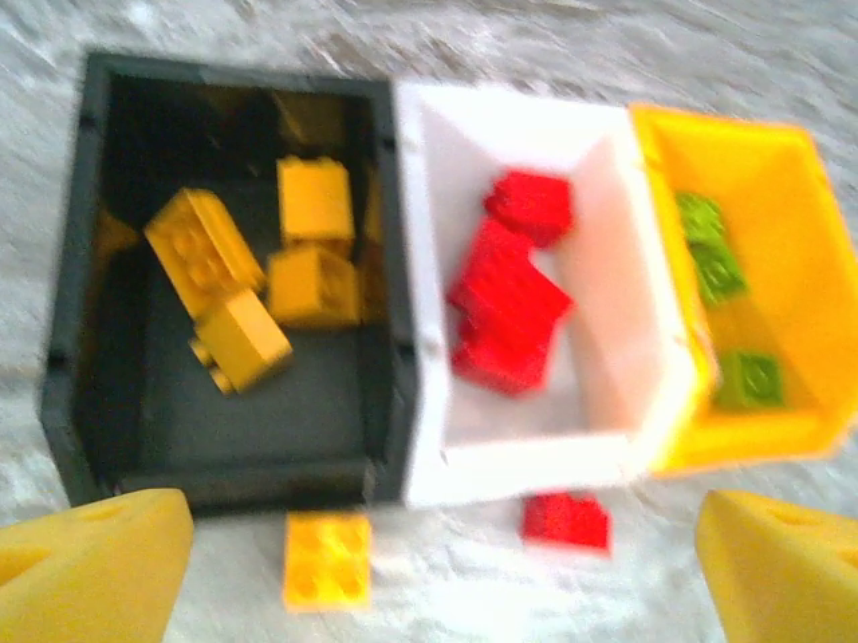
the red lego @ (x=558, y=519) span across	21 mm
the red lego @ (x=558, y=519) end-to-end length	40 mm
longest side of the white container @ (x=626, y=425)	185 mm
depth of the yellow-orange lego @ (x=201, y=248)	235 mm
